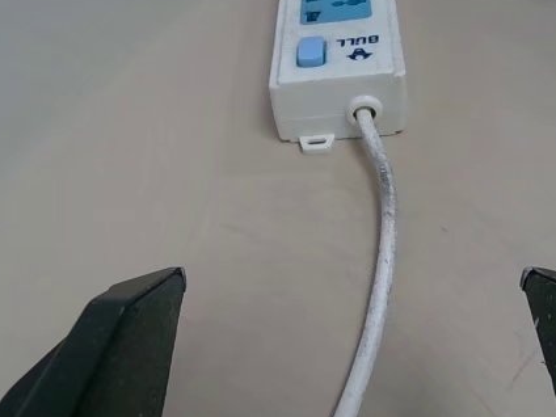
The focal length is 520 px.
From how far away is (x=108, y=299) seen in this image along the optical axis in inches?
3.03

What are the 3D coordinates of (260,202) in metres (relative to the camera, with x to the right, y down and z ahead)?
(-0.007, -0.002, 0.221)

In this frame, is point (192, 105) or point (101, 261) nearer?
point (101, 261)

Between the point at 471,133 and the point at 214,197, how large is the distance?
0.115m

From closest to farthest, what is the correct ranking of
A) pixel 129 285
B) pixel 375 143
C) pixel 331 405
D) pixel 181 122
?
pixel 129 285, pixel 331 405, pixel 375 143, pixel 181 122

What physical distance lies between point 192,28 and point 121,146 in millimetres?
101

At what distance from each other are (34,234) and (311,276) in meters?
0.131

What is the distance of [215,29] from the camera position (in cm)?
31.6

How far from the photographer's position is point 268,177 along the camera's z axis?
0.230m

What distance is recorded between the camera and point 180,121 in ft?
0.877

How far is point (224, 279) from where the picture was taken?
0.197m

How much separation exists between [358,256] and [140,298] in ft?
0.399

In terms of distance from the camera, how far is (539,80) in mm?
237

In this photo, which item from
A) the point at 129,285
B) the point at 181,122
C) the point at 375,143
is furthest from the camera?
the point at 181,122

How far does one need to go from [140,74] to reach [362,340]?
20.9cm

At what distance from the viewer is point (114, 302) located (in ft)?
0.249

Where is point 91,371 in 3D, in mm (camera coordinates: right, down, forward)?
(-23, 20, 64)

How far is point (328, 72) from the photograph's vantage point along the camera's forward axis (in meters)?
0.208

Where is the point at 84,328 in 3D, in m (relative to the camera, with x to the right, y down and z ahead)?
(-0.027, 0.017, 0.071)

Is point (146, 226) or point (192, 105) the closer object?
point (146, 226)

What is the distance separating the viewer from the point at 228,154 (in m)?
0.244

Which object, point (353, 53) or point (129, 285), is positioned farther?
point (353, 53)

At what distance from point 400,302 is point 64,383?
0.133 metres
